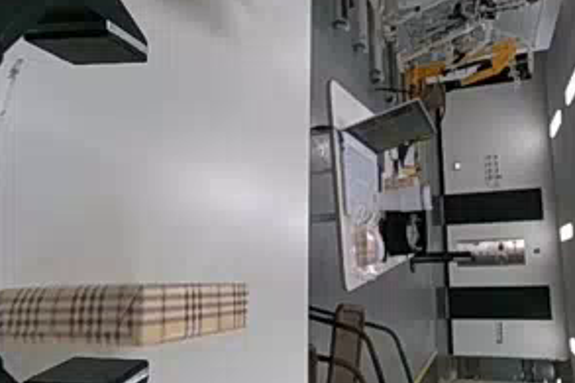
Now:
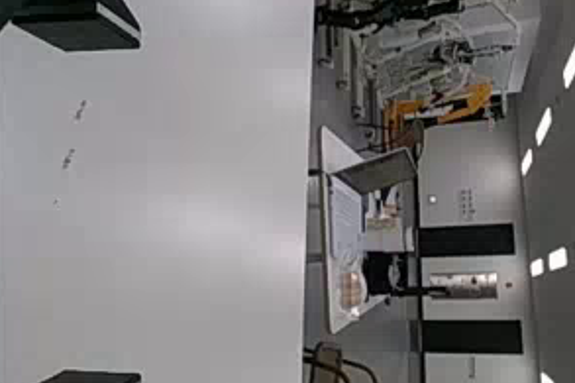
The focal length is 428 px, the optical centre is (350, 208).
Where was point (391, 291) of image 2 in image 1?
[411, 252]
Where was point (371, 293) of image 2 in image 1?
[390, 254]
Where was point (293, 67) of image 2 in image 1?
[288, 6]
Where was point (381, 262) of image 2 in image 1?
[399, 222]
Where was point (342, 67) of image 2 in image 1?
[359, 29]
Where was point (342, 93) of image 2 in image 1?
[360, 56]
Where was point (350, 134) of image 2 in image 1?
[369, 99]
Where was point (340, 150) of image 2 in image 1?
[351, 105]
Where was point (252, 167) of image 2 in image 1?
[242, 106]
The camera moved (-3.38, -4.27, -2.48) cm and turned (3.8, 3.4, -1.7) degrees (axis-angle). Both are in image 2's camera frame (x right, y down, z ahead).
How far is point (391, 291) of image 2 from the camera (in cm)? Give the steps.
Same point in image 1: (411, 252)
Lens distortion: small
With the camera's turn undone = (411, 252) rotated by (-3.8, -3.4, 1.7) degrees = (384, 282)
Shift in y = 282 - 291 = -9 px, too small to triangulate
Depth: about 167.6 cm
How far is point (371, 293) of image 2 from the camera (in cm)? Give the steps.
Same point in image 1: (390, 254)
Lens distortion: small
With the camera's turn undone = (390, 254) rotated by (-3.8, -3.4, 1.7) degrees = (363, 284)
Shift in y = 284 - 293 = -9 px, too small to triangulate
Depth: about 167.4 cm
